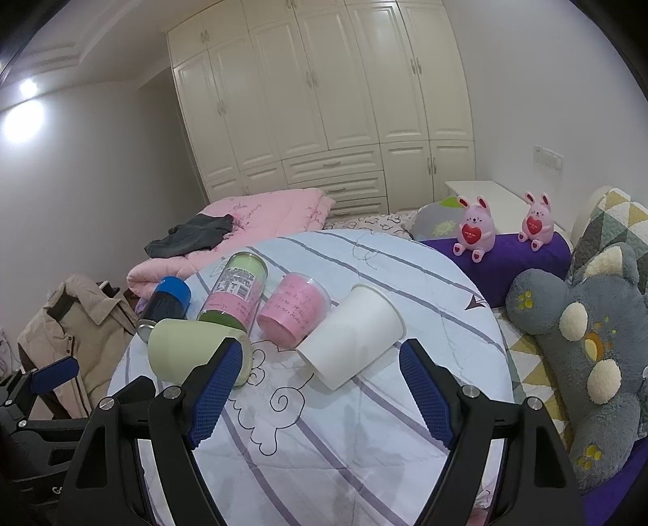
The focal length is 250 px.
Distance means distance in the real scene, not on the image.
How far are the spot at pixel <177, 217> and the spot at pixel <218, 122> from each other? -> My estimate is 1.66 m.
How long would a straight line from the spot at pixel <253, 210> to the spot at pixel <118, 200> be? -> I get 1.88 m.
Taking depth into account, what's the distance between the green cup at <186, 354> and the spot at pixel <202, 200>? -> About 3.81 m.
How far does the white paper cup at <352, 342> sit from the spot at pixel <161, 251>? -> About 1.15 m.
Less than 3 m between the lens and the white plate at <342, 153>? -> There isn't a white plate in this view.
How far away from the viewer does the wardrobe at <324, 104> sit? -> About 1.53 m from the camera.
